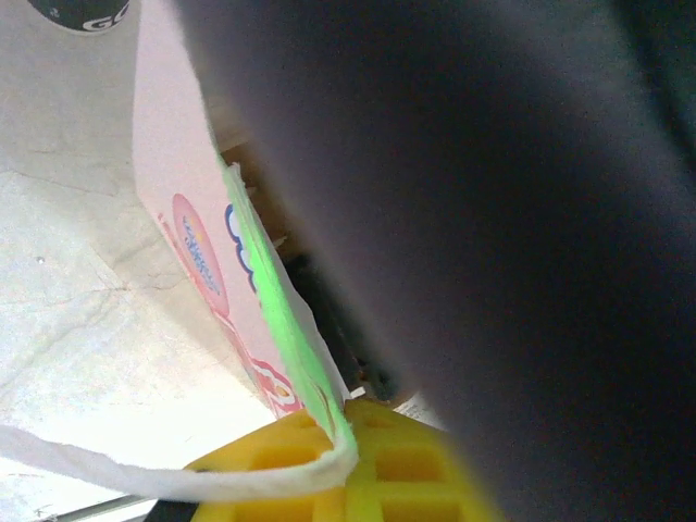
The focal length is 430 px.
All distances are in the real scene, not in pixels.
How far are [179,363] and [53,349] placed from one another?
0.273 ft

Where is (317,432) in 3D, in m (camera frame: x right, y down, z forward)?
(-0.004, 0.030, 0.075)

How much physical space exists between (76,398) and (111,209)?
13.4 centimetres

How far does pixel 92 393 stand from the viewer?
298 mm

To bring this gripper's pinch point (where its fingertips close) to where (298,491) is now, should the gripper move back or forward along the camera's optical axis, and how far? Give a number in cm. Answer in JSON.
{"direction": "back", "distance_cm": 3.4}

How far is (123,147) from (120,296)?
0.107 meters

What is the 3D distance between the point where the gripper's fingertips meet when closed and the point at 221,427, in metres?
0.282

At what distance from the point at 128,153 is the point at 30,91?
0.222 ft

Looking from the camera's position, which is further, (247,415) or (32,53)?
(247,415)

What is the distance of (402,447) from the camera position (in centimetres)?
7.1

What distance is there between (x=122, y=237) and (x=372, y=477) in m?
0.298

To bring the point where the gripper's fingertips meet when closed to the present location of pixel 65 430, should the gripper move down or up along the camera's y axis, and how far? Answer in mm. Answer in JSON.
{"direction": "down", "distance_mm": 80}

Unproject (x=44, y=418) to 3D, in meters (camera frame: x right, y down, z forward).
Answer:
(-0.201, 0.105, 0.285)

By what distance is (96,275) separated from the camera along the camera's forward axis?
0.978 feet

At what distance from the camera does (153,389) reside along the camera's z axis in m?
0.316

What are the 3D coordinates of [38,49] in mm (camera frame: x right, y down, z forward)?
(-202, -142, 281)

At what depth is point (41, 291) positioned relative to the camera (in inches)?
11.15

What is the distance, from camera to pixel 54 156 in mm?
286

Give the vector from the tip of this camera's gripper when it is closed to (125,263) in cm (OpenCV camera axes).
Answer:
(-15.7, -3.4, 21.4)

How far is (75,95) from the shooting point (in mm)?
291

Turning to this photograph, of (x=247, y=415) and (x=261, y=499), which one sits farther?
(x=247, y=415)

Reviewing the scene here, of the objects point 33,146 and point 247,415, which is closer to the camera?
point 33,146

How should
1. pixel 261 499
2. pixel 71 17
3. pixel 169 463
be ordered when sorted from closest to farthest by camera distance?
pixel 261 499 → pixel 71 17 → pixel 169 463

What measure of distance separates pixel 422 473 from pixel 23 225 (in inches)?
12.23

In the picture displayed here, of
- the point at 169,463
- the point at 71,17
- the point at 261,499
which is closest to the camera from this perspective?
the point at 261,499

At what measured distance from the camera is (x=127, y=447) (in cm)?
30.8

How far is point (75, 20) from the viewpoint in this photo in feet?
0.918
